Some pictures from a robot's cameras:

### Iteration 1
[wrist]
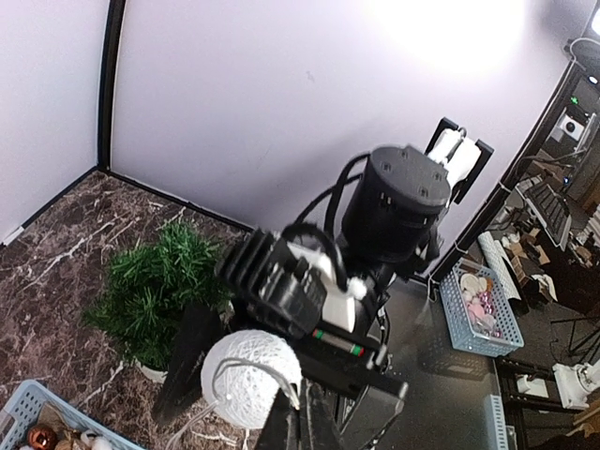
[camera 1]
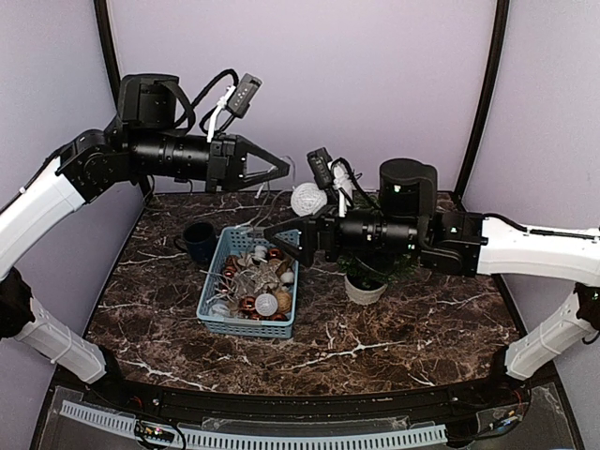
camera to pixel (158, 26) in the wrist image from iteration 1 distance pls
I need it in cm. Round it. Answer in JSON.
{"answer_cm": 60}
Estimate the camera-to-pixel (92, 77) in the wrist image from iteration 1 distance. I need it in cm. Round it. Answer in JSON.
{"answer_cm": 64}

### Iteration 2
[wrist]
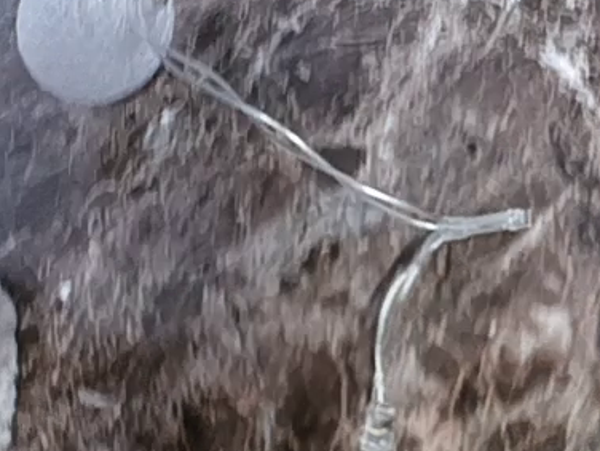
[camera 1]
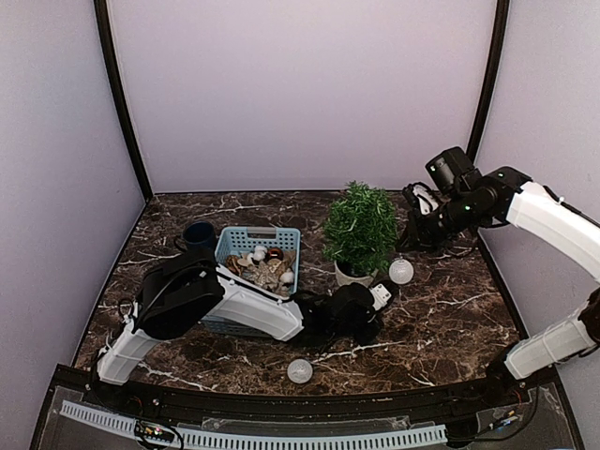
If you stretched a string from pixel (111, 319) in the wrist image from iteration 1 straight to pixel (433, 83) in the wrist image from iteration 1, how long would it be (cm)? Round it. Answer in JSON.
{"answer_cm": 68}
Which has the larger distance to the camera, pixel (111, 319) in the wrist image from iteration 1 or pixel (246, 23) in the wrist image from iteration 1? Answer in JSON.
{"answer": "pixel (246, 23) in the wrist image from iteration 1"}
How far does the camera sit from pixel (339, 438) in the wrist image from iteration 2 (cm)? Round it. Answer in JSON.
{"answer_cm": 11}
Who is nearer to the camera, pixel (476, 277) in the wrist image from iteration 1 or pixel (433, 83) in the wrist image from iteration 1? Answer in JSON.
{"answer": "pixel (433, 83) in the wrist image from iteration 1"}
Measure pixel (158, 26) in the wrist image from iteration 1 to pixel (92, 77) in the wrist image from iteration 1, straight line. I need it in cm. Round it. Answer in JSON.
{"answer_cm": 21}
